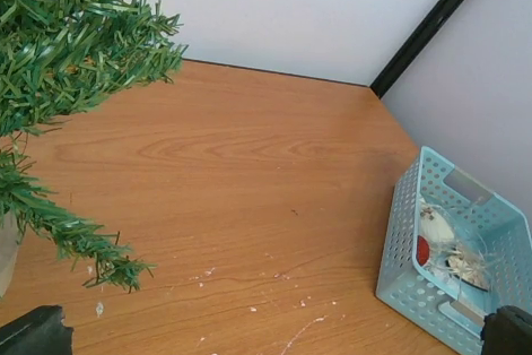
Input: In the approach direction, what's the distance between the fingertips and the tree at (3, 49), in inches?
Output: around 4.9 in
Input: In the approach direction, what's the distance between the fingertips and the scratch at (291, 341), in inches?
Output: around 10.4 in
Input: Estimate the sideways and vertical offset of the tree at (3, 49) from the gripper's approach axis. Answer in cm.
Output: 12.0 cm to the left and 4.1 cm up
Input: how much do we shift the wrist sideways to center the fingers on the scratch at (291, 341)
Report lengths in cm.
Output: 1.7 cm to the right
